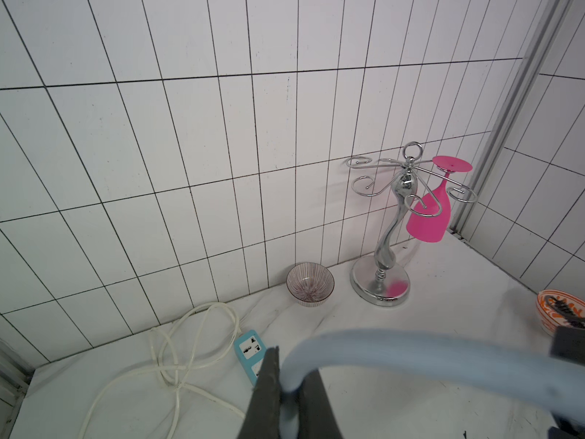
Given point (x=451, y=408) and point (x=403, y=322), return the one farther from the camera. Point (x=403, y=322).
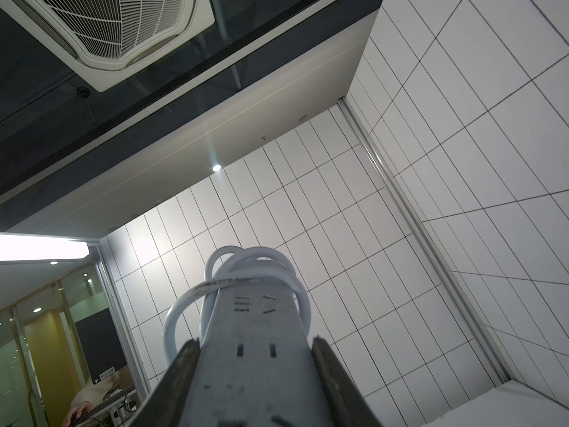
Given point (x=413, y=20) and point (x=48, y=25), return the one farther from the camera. Point (x=48, y=25).
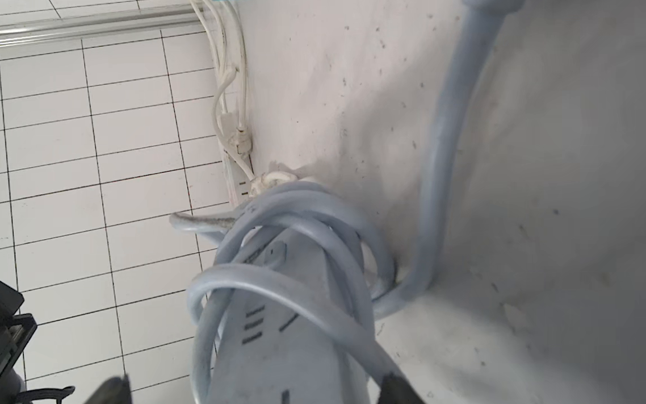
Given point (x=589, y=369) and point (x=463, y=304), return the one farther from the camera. Point (x=463, y=304).
